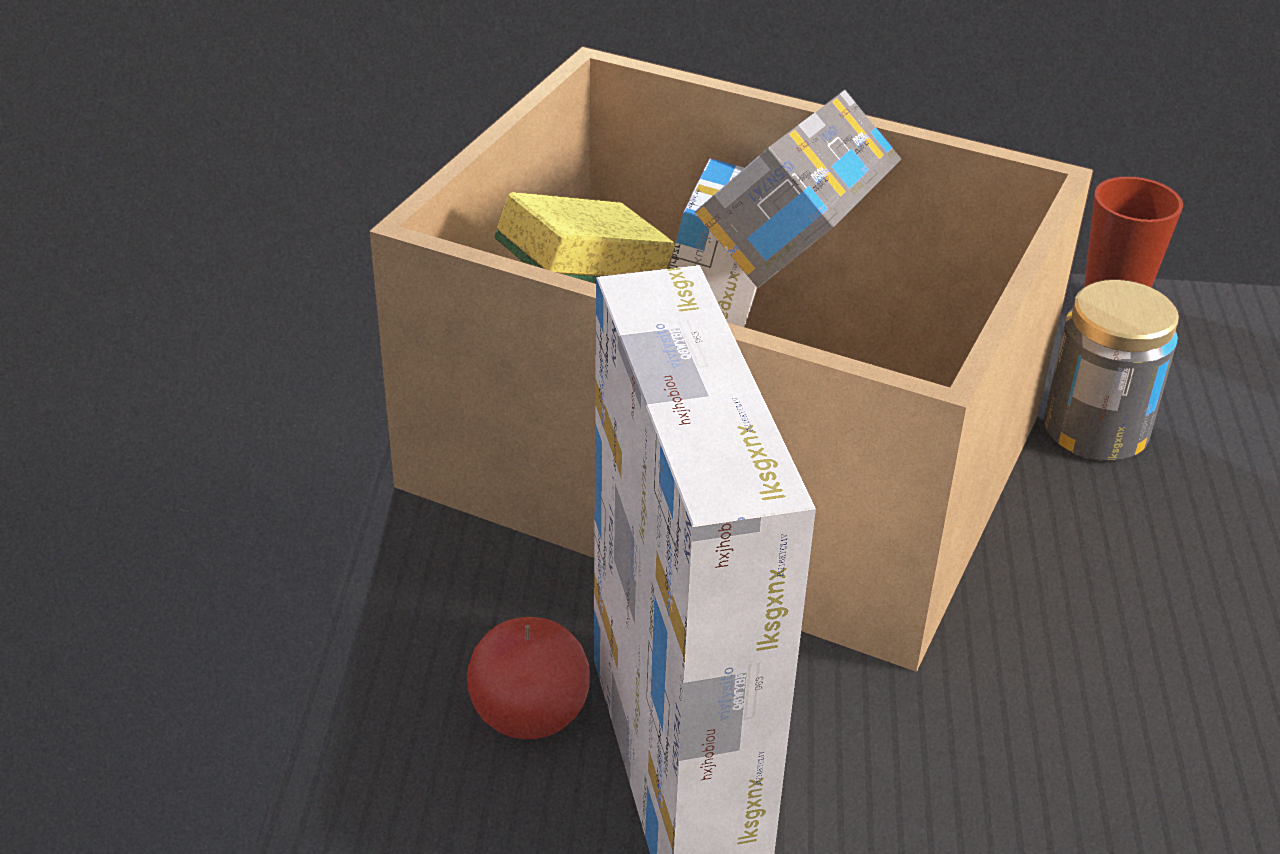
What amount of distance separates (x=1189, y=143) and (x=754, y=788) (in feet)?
7.708

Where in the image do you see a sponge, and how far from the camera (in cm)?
(581, 236), 107.7 cm

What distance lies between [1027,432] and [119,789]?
106.5cm

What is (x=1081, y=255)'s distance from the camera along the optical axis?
2622 millimetres

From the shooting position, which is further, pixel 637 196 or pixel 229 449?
pixel 229 449

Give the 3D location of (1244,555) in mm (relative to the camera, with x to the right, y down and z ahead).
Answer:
(429, 91, 1165)

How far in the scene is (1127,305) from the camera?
1.197 metres

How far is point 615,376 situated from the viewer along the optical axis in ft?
2.844

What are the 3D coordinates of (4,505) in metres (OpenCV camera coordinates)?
(-0.815, 0.101, 2.107)

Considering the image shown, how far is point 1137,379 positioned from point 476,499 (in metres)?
0.484

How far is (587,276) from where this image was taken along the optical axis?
43.26 inches

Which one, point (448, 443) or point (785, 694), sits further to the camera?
point (448, 443)

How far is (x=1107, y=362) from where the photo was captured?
1.182 meters

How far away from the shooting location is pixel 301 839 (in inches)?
37.76

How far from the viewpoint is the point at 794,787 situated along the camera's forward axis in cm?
99.7

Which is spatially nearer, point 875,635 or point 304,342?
point 875,635

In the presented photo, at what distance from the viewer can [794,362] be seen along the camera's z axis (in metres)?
0.970

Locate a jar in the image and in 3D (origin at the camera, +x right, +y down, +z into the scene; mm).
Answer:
[1111,370], at (340, -41, 1185)

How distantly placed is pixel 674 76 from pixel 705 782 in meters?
0.595
